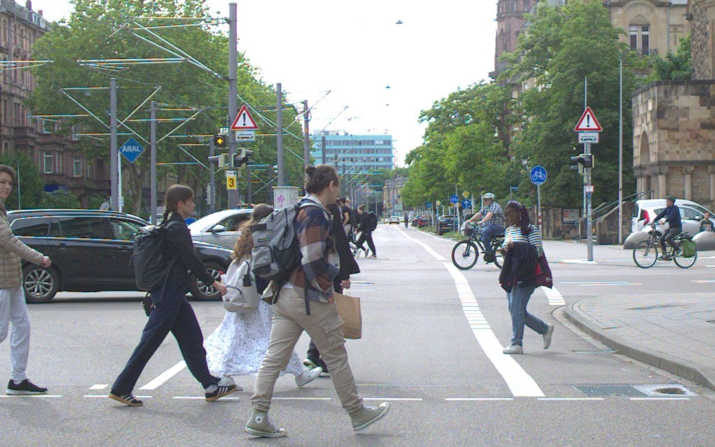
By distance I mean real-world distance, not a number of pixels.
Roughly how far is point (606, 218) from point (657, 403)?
218 ft

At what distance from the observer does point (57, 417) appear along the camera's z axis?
1216cm

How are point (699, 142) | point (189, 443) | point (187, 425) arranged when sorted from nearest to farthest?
point (189, 443) → point (187, 425) → point (699, 142)

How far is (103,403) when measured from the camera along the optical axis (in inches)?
516

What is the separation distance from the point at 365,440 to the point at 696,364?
5613mm

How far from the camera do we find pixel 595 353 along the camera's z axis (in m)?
19.4

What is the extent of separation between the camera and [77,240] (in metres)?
27.0

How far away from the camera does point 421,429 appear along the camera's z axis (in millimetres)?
11645

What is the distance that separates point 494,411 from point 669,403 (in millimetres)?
1521

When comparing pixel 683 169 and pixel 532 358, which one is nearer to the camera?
pixel 532 358

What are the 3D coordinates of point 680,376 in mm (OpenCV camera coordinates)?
(2990, 1407, 15873)

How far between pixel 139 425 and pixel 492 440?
8.08ft

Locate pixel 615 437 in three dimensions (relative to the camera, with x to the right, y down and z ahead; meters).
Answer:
(1.67, 1.38, 11.16)

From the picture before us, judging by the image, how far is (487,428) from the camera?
38.2ft

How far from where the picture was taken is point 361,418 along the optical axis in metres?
12.2

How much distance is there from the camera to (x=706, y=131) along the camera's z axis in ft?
238

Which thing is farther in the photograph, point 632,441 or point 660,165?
point 660,165

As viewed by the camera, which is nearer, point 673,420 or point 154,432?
point 154,432

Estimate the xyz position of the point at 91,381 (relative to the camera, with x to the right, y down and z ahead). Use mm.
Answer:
(-2293, 1356, 14917)

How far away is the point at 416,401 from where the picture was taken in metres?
13.4

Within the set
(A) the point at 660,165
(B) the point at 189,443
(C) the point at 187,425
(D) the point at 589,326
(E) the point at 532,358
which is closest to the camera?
(B) the point at 189,443

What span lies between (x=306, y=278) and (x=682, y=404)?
3.94 metres

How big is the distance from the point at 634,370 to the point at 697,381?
1292 millimetres
